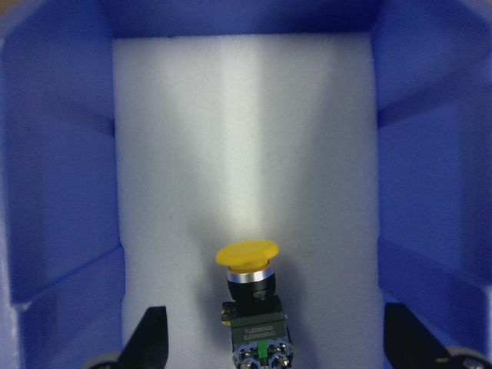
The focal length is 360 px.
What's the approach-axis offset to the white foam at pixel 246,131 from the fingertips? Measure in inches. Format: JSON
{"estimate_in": 3.5}
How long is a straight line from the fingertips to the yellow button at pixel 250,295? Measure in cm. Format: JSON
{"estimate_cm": 5.4}
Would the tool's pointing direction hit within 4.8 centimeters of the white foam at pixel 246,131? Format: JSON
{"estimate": false}
